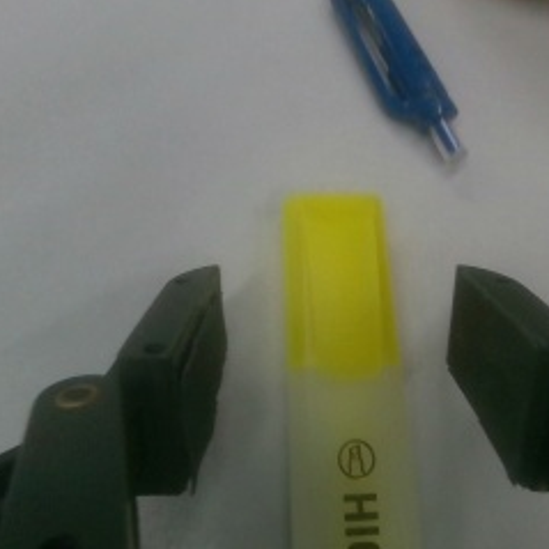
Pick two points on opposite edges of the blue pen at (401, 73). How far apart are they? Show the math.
True size ≈ 1.6 cm
Edge pixels: (374, 88), (429, 58)
Size in pixels = sqrt((429 - 374)^2 + (88 - 58)^2) = 63 px
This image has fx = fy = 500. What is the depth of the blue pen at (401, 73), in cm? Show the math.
Depth = focal length * true size / size in pixels = 500 * 1.6 / 63 = 12.7 cm
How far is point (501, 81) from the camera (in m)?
0.14
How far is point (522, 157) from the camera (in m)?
0.14
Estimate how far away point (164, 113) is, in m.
0.13
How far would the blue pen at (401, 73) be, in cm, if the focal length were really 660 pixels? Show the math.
Depth = focal length * true size / size in pixels = 660 * 1.6 / 63 = 16.8 cm
